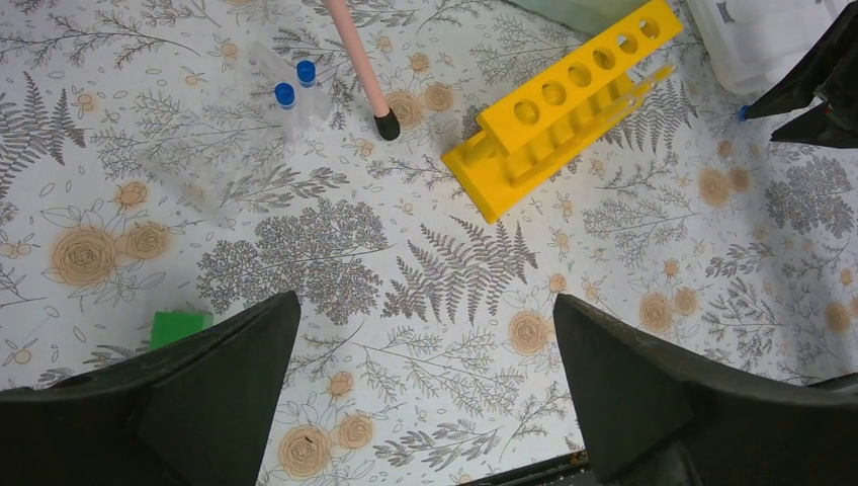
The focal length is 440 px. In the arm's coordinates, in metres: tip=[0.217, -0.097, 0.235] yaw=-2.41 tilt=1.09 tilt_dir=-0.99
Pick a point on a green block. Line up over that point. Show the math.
Green block: at (177, 324)
Spot straight below the gripper: (355, 320)
Offset right in the image ≈ -0.127 m
Offset up in the image ≈ -0.005 m
Image right, in the arm's axes = (cos(yaw), sin(yaw)) = (cos(-2.41), sin(-2.41)) = (-0.744, -0.668)
Image up, in the arm's axes = (-sin(yaw), cos(yaw)) = (0.668, -0.744)
Move = offset right × image right + offset up × image up = -0.127 × (-0.744, -0.668) + (-0.005) × (0.668, -0.744) = (0.091, 0.089) m
Goal = tip + move = (0.217, -0.097) + (0.091, 0.089) = (0.308, -0.008) m
Length of the move = √(0.091² + 0.089²) = 0.127 m
Lined up before moving (within 0.02 m)? 0.127 ≥ 0.02, so no
